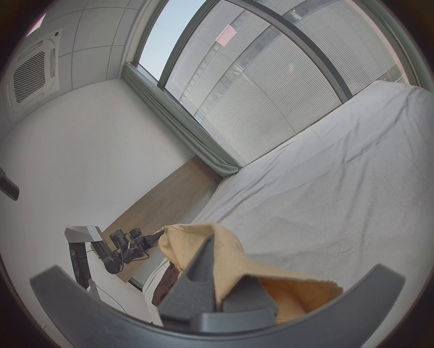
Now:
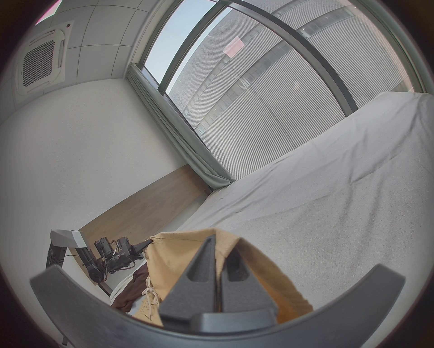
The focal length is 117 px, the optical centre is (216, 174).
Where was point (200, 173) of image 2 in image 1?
[209, 163]
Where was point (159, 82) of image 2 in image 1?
[157, 78]
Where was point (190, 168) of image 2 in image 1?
[200, 159]
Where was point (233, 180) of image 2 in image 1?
[241, 167]
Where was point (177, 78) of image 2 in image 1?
[176, 73]
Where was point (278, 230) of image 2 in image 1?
[293, 201]
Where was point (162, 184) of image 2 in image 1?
[176, 177]
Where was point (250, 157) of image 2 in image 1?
[255, 144]
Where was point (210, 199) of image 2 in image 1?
[221, 187]
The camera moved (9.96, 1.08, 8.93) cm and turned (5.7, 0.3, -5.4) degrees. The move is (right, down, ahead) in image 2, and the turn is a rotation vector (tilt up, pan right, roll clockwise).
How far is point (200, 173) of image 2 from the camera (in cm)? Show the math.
Same point in image 1: (209, 163)
Lens distortion: small
With the camera's turn undone = (209, 163) rotated by (-5.7, -0.3, 5.4) degrees = (209, 174)
Shift in x = 209 - 200 = 9 px, too small to triangulate
Depth by eye ≈ 131.1 cm
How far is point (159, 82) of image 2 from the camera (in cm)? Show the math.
Same point in image 1: (157, 78)
Lens distortion: too large to triangulate
Depth by eye ≈ 140.3 cm
